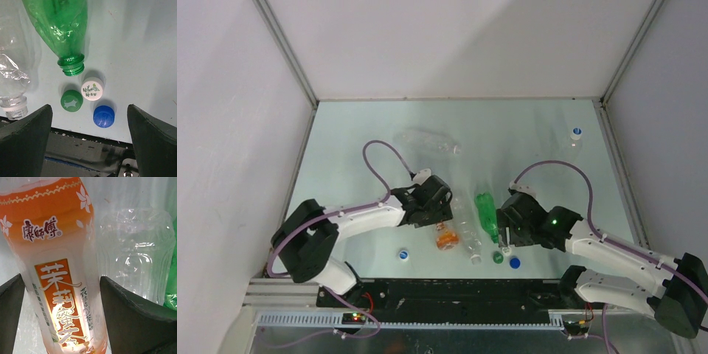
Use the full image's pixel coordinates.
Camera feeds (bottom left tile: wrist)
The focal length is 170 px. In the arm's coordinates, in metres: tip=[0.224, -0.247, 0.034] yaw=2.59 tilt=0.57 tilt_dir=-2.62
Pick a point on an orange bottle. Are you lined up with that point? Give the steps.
Orange bottle: pixel (54, 244)
Spot straight below the gripper: (61, 280)
Offset right in the image ~ -0.013 m
Offset up in the image ~ 0.042 m
Image right, in the arm's axes = (cos(yaw), sin(yaw)) = (cos(2.59), sin(2.59)) = (-0.852, 0.524)
Image up, in the arm's axes = (-sin(yaw), cos(yaw)) = (-0.524, -0.852)
Move = offset right * image right + offset up * image up = -0.013 * (-0.852, 0.524) + 0.042 * (-0.524, -0.852) = (-0.011, -0.043) m
Target = tip + move = (0.224, -0.247) + (-0.011, -0.043) = (0.213, -0.290) m
Distance to move = sqrt((-0.011)**2 + (-0.043)**2) = 0.044 m
Lined up (within 0.02 m)? 0.044 >= 0.02, so no
